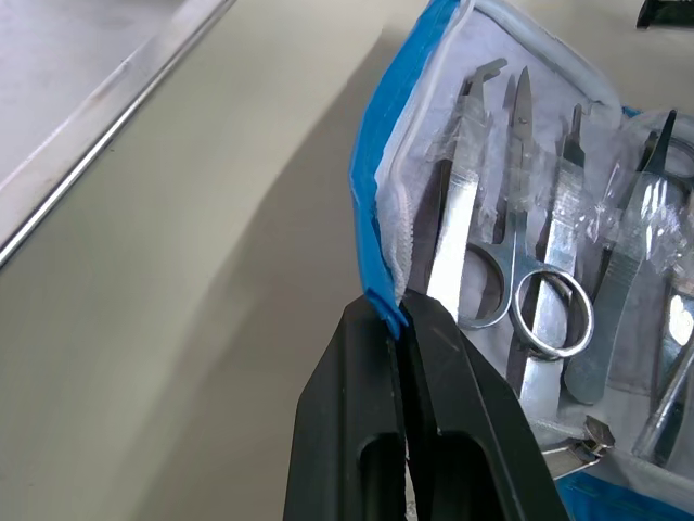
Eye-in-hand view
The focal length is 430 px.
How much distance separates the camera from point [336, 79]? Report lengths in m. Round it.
0.18
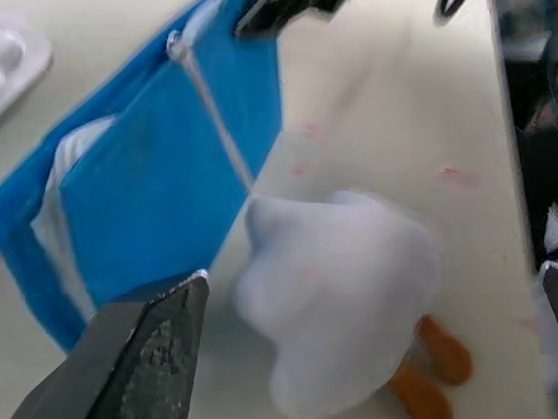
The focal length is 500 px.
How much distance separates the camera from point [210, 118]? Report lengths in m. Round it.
0.21
